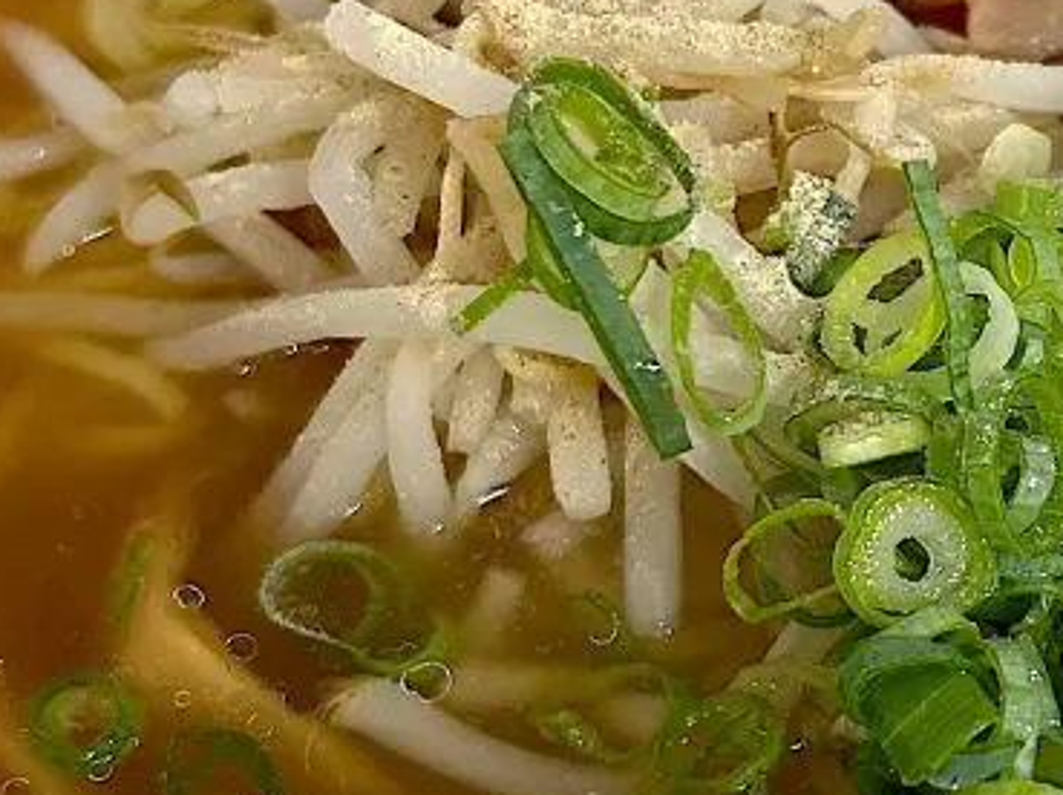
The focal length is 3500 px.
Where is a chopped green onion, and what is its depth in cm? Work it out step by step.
Position in the image: (589, 289)
Opposite edges: (505, 122), (678, 453)
Size in pixels = √((678 - 505)² + (453 - 122)²) = 373 px
Real size ≈ 3.1 cm
Distance from the camera = focal length × real size / size in pixels = 3500 × 3.1 / 373 = 29.1 cm
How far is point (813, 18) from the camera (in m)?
0.317
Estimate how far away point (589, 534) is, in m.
0.300
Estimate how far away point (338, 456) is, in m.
0.300
